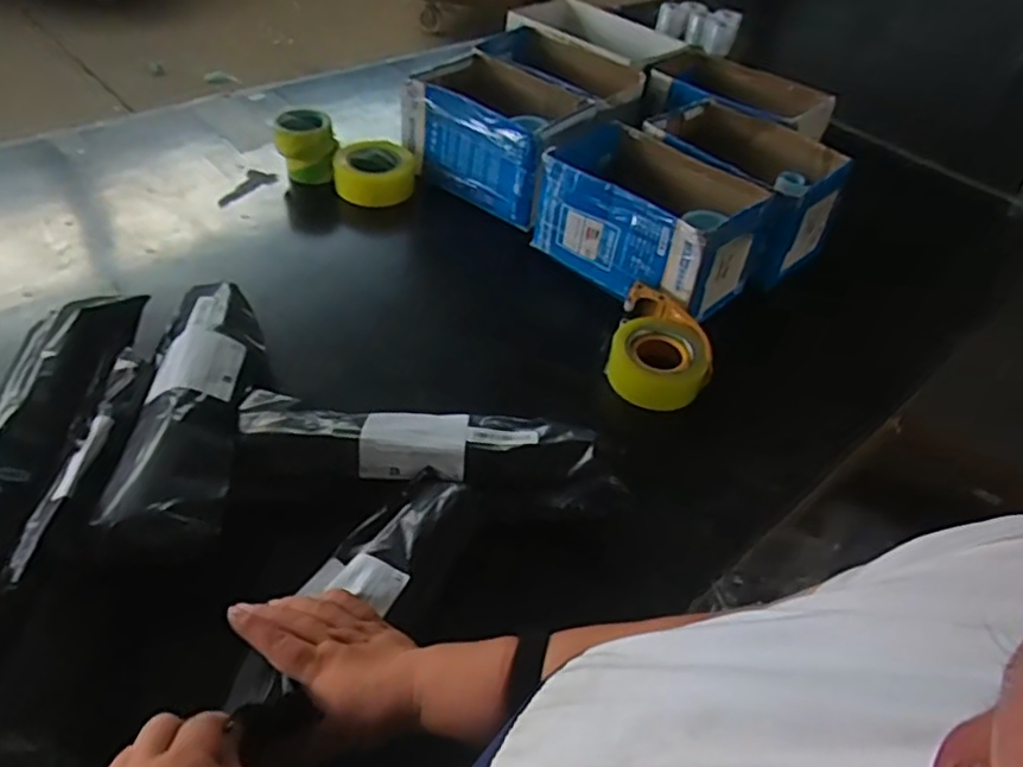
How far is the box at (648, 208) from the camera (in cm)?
100.8
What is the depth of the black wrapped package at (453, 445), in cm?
71.2
